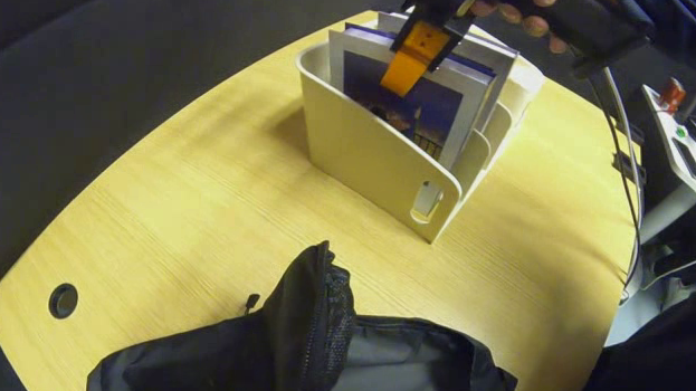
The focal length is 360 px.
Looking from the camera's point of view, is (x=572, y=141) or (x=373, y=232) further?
(x=572, y=141)

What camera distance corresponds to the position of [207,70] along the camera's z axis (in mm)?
554

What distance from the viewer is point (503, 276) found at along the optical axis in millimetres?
437

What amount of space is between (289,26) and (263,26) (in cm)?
8.2

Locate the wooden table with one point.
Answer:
(199, 204)

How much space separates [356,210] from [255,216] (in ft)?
0.44

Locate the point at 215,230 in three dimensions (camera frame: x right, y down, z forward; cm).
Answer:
(-17.2, 4.8, 44.1)

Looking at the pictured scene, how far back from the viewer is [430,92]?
32.5 cm

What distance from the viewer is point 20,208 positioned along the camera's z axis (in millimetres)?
351

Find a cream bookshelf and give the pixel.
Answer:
[383, 154]

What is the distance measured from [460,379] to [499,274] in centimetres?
17.1

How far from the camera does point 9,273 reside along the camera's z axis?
369 mm

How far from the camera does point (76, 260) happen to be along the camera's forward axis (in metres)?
0.40

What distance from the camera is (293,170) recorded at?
51.2 cm

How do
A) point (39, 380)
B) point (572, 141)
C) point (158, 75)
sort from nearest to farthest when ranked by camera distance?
1. point (39, 380)
2. point (158, 75)
3. point (572, 141)

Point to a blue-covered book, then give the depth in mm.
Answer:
(422, 110), 348 mm

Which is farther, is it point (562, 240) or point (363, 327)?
point (562, 240)

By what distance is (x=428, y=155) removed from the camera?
1.146 feet

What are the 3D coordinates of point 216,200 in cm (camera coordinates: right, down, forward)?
(-18.0, 0.3, 47.1)

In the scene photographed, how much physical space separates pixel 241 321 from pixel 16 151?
37.8cm
